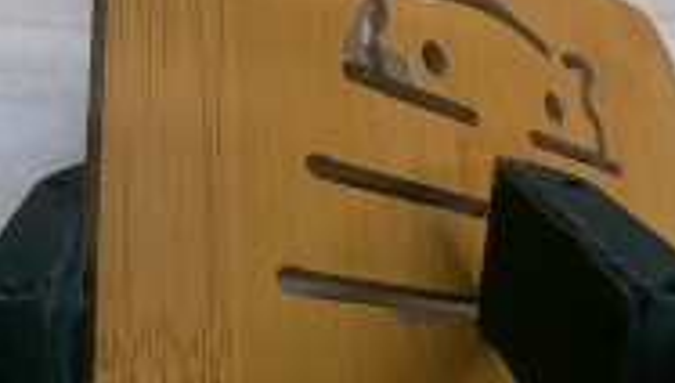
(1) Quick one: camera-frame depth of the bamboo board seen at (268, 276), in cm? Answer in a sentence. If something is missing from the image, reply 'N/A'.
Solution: The range from the camera to the bamboo board seen at (268, 276) is 8.8 centimetres.
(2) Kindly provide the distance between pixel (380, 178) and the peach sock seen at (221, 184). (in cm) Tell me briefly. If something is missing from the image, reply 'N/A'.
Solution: N/A
